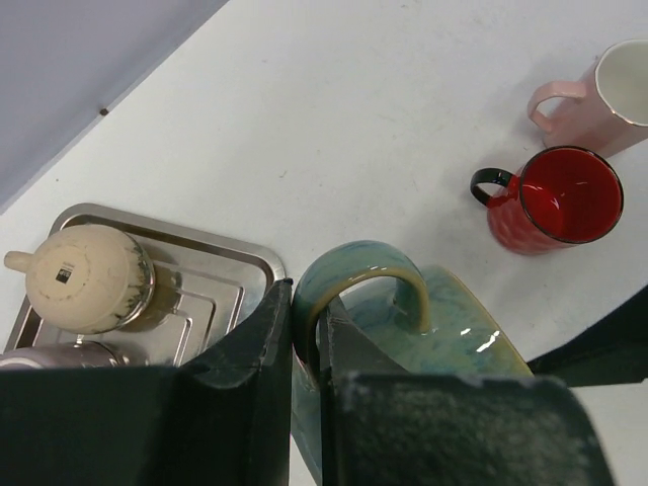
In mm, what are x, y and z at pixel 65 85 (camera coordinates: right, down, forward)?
(-266, -168, 408)

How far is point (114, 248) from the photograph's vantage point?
0.348 metres

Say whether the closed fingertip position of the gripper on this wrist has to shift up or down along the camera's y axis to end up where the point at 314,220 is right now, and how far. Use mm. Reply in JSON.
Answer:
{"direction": "up", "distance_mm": 46}

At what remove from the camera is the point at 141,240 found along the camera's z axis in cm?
42.5

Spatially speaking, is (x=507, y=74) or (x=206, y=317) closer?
(x=206, y=317)

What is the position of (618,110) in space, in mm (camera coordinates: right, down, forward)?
(268, -124, 356)

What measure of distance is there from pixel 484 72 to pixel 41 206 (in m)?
0.523

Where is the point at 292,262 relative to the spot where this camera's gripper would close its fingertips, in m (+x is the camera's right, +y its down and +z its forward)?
(-0.026, -0.001, 0.270)

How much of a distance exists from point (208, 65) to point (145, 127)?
10.3 cm

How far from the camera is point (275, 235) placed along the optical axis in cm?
42.5

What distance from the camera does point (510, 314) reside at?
1.327 ft

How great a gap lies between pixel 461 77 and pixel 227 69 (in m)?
0.271

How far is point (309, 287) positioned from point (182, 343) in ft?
1.069

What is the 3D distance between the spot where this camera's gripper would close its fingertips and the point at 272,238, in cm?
28.0

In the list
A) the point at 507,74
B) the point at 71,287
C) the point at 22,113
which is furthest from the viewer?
the point at 507,74

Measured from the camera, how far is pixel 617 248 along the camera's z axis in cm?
41.5

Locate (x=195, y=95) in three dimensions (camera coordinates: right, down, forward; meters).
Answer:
(-0.146, -0.175, 0.457)

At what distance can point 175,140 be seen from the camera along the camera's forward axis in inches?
17.62

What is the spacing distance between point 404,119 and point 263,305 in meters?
0.383

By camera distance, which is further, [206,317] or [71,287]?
[206,317]

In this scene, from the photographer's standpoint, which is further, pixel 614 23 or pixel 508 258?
pixel 614 23

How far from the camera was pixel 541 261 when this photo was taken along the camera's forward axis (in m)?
0.414

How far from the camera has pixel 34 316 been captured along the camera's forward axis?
0.409 m

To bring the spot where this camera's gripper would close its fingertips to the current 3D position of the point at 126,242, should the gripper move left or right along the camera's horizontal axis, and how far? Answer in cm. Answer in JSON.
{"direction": "left", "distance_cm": 17.4}

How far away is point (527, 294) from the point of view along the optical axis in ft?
1.339

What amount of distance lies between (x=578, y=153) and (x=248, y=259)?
324 mm

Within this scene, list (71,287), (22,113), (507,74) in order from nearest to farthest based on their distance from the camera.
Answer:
1. (71,287)
2. (22,113)
3. (507,74)
